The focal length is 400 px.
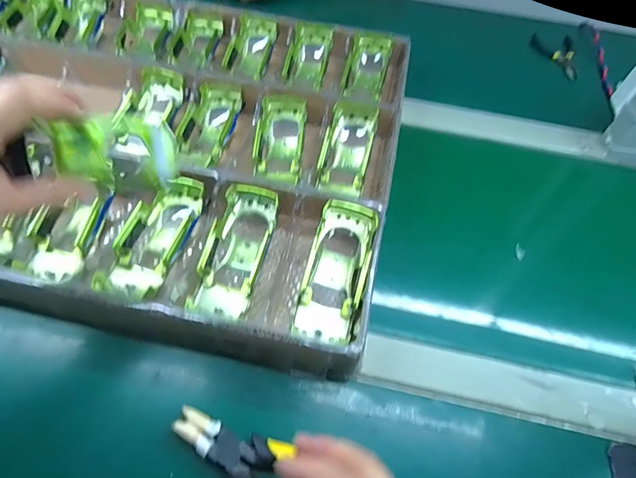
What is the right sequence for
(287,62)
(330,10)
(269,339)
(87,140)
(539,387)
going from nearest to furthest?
(87,140)
(269,339)
(539,387)
(287,62)
(330,10)

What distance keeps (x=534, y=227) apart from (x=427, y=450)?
483 mm

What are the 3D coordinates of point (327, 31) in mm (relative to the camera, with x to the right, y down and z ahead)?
(12, -283, 551)

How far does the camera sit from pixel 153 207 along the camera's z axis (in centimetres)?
40.1

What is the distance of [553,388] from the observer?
0.350 m

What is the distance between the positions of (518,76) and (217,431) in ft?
2.043

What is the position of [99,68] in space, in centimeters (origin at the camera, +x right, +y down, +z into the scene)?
(-28.0, -21.8, 51.6)

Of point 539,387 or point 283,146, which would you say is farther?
point 283,146

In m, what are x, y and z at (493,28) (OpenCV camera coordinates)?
(0.285, -0.341, 0.653)

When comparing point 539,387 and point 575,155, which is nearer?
point 539,387

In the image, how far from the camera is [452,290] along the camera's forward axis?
821 millimetres

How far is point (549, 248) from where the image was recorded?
661mm

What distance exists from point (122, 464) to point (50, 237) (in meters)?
0.219

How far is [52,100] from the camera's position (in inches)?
9.74

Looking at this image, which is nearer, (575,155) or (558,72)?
(575,155)

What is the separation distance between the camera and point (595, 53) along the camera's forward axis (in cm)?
60.9

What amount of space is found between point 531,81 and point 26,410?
75.2 cm

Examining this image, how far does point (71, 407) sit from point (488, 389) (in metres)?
0.405

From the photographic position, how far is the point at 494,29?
0.652m

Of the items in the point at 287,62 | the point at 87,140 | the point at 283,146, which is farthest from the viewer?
the point at 287,62

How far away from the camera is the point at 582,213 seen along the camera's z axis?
1.972 feet

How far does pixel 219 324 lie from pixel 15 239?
0.226 meters

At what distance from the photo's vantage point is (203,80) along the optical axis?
480mm
